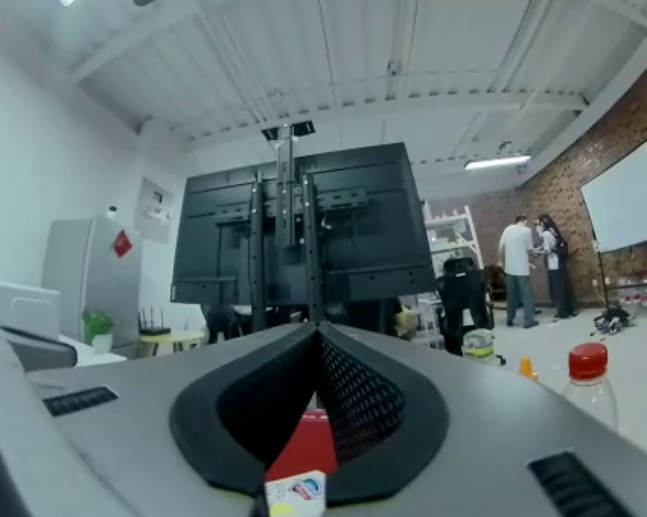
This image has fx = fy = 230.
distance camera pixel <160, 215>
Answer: 2.217m from the camera.
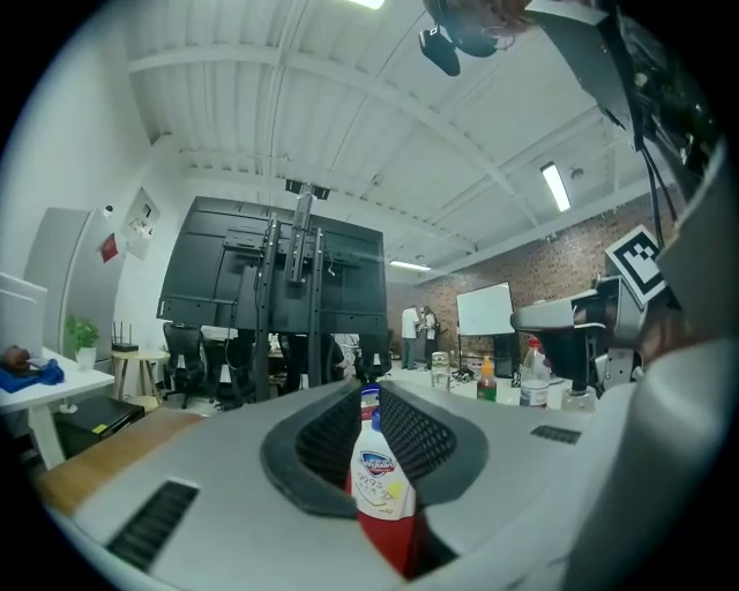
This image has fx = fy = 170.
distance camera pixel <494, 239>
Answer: 3.750m from the camera.
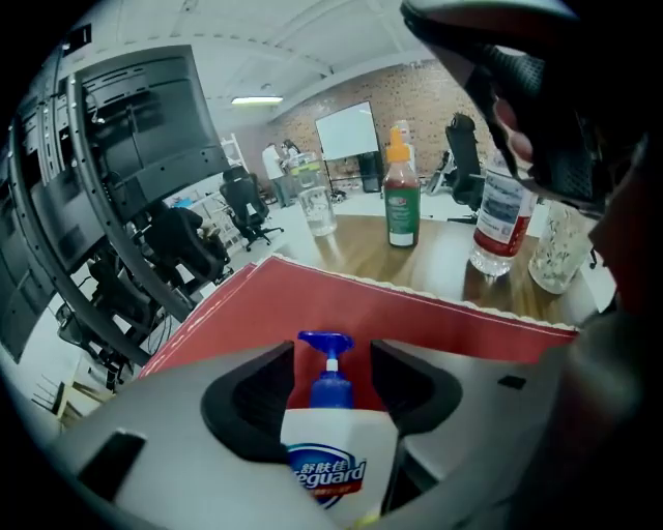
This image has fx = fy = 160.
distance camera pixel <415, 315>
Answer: 0.157m from the camera.
